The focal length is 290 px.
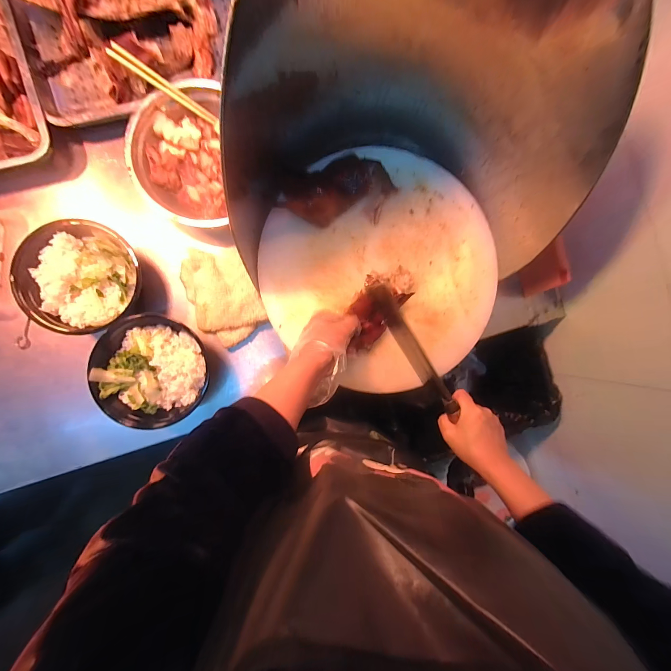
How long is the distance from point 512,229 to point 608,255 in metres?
0.194

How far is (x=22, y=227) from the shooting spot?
1.637ft

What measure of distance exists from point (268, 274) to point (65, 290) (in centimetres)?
30.3

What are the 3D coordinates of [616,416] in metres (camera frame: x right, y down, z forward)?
(0.588, 0.169, 0.611)

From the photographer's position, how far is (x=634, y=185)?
0.447 metres

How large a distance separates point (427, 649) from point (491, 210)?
1.876ft

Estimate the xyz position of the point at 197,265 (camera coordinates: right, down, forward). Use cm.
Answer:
(-22.9, -11.7, 48.6)

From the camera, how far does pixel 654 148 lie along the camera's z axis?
412mm

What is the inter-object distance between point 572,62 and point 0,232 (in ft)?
2.707

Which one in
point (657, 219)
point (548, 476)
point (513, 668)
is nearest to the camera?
point (513, 668)

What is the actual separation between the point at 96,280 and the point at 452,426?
22.87 inches

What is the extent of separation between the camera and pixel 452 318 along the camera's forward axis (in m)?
0.520

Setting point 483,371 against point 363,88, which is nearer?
point 363,88

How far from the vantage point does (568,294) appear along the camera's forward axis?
622 mm

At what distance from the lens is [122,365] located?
0.453m

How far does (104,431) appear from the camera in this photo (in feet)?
1.744

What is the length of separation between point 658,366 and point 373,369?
0.470m

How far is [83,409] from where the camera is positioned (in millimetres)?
516

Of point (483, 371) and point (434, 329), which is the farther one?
point (483, 371)

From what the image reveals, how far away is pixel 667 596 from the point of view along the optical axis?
0.287 m

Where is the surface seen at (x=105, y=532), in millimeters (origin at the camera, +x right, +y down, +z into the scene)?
(-160, 136, 203)

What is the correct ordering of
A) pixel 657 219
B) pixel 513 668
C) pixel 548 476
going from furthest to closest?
pixel 548 476, pixel 657 219, pixel 513 668

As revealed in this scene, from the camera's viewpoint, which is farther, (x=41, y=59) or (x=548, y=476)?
(x=548, y=476)
